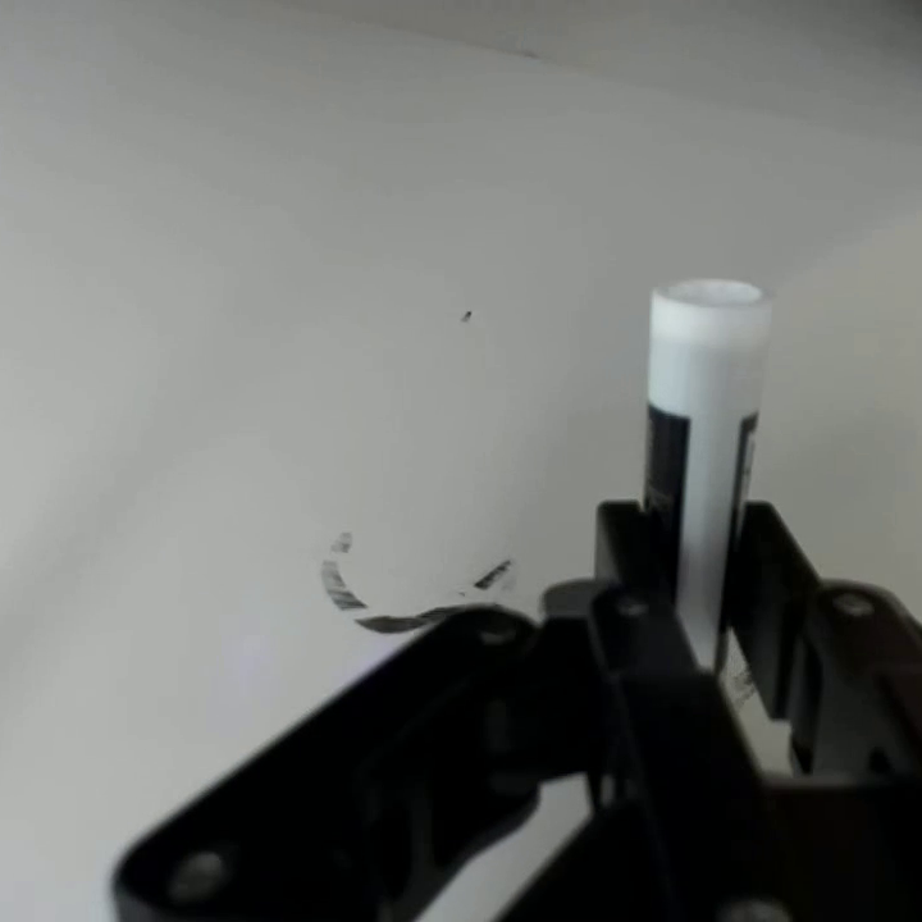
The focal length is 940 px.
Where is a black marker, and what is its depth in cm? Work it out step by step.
Location: (710, 354)
Opposite edges: (646, 468), (750, 473)
Apparent size = sqrt((750 - 646)**2 + (473 - 468)**2) = 104 px
Real size ~ 1.6 cm
Depth = focal length * real size / apparent size = 940 * 1.6 / 104 = 14.5 cm
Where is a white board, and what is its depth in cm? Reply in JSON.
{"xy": [69, 383], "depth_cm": 27.8}
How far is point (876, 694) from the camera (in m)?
0.100
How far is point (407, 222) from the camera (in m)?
0.370
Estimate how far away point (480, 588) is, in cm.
24.2
